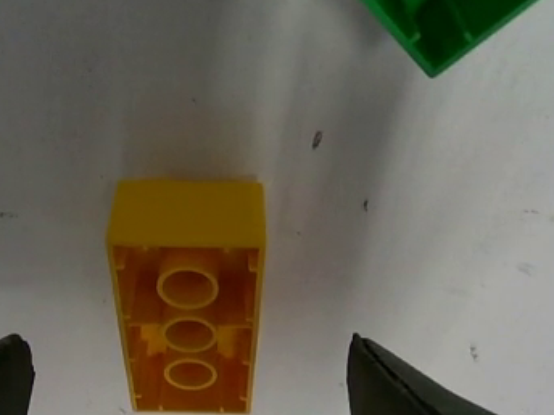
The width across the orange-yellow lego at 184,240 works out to 3.1 cm.
